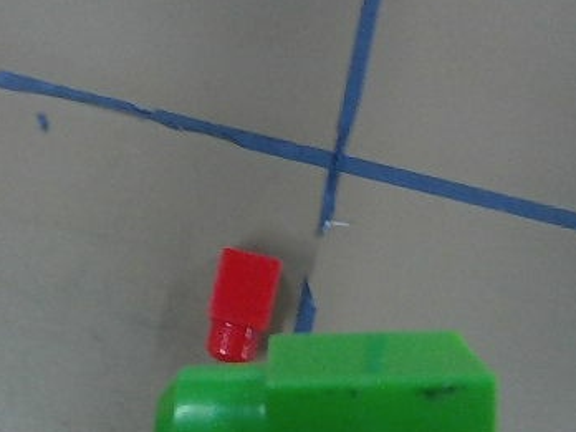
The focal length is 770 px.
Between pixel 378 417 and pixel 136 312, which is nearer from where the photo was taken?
pixel 378 417

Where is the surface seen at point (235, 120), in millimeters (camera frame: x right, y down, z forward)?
(-29, -54, 431)

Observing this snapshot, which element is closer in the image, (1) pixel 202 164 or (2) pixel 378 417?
(2) pixel 378 417

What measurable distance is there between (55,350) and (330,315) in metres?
0.151

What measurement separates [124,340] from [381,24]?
229 mm

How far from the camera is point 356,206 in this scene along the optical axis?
0.432 metres

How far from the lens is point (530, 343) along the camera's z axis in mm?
433

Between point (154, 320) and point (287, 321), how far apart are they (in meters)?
0.073

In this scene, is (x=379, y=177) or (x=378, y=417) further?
(x=379, y=177)

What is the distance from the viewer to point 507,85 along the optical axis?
44.6cm

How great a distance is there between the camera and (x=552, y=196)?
44.2cm

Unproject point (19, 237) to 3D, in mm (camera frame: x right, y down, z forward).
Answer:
(-147, 12, 416)

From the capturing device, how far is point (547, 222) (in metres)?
0.440

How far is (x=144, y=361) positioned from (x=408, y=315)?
0.482 ft

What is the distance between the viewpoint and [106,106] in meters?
0.426

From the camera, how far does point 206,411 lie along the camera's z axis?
0.140m

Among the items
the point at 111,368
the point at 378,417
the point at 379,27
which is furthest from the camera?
the point at 379,27

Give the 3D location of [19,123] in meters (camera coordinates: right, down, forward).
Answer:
(-0.149, -0.051, 0.422)

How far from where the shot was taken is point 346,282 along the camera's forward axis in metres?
0.428

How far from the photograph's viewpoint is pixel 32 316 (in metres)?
0.413

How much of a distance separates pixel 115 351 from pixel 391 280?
0.515ft

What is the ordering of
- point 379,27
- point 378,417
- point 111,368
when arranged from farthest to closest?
point 379,27 > point 111,368 > point 378,417

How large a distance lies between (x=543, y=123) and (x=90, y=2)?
10.46 inches
